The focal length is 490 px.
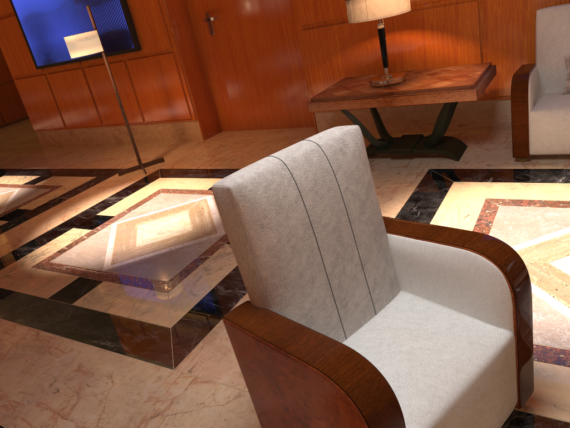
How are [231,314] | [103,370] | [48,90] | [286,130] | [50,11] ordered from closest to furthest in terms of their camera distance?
[231,314] → [103,370] → [286,130] → [50,11] → [48,90]

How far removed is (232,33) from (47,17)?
253 centimetres

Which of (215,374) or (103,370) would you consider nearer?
(215,374)

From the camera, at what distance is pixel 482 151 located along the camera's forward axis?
147 inches

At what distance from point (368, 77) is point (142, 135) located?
3365 mm

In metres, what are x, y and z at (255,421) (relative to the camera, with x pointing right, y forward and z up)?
(-0.11, 1.80, -0.83)

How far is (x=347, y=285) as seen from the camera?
5.07 ft

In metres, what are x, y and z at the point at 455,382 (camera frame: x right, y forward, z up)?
(0.46, 1.32, -0.50)

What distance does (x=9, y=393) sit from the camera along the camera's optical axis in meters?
2.24

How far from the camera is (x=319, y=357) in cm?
116

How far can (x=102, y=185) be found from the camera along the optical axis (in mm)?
5001

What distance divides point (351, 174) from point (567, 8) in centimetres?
269

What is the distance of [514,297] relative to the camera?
1.42 m

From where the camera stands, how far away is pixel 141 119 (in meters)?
6.15

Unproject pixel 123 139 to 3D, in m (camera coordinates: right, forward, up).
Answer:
(-2.14, 6.55, 0.73)

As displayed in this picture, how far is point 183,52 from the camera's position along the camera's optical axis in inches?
217

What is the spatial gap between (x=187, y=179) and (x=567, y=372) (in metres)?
3.54

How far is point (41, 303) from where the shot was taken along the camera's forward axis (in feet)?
9.73

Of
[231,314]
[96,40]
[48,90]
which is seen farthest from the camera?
[48,90]

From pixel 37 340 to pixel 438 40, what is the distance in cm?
355

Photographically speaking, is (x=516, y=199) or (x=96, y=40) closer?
(x=516, y=199)

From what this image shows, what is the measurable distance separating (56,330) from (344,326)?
183 cm

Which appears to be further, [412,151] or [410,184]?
[412,151]
